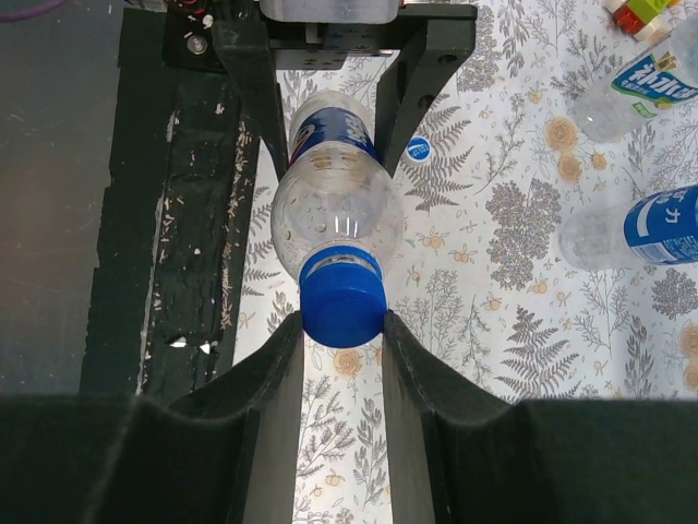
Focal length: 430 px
**The gripper is over the blue cap at [343, 294] and must go to the blue label at [660, 226]. Which way across the image should it move, left or right?**
right

**Starting your eye at the blue cap at [343, 294] in the image and moving it to the blue label at [660, 226], does your gaze move left or right?**
right

**Using a camera frame where z increases straight out from the lens, is the z value of the blue label at [660, 226] smaller than that of the blue cap at [343, 294]?**
no

